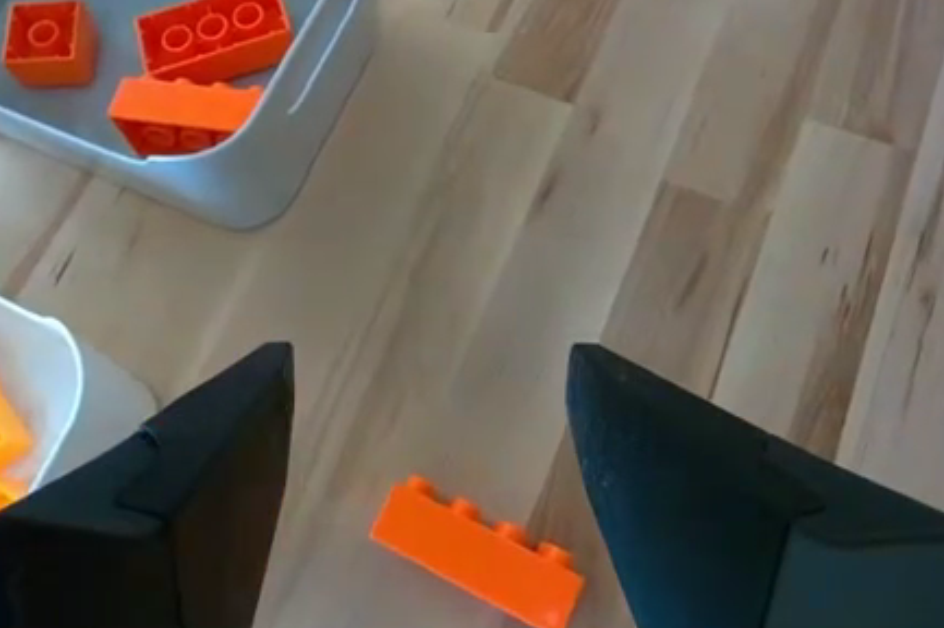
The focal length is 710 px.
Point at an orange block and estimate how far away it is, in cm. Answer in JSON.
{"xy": [476, 554], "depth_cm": 21.8}
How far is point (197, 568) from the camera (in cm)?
6.3
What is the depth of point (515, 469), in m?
0.253
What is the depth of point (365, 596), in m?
0.244
